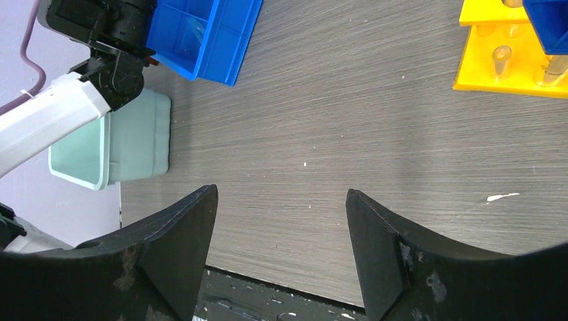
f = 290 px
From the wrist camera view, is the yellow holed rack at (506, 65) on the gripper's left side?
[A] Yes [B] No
B
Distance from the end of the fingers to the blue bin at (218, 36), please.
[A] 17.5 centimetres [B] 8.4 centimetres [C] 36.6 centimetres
C
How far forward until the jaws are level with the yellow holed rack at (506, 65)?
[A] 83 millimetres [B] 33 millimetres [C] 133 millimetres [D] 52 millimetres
C
